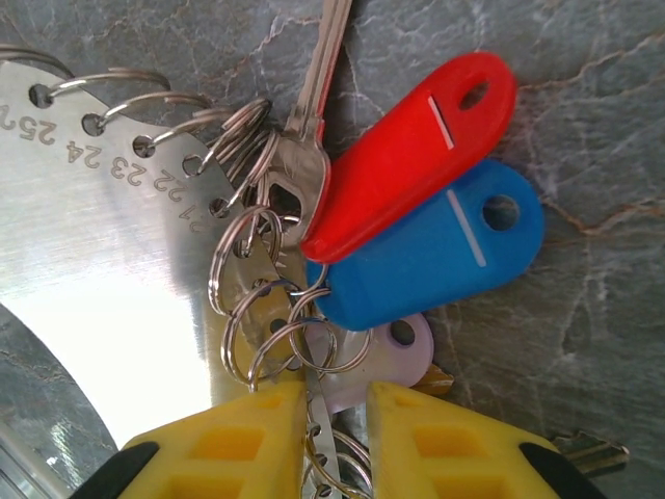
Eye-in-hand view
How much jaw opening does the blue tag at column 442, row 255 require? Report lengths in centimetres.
approximately 1.8 cm
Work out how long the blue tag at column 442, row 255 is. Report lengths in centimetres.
approximately 4.4 cm
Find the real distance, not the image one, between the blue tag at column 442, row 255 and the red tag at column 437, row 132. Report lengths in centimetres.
approximately 2.1 cm
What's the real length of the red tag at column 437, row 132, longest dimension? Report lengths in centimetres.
approximately 4.8 cm
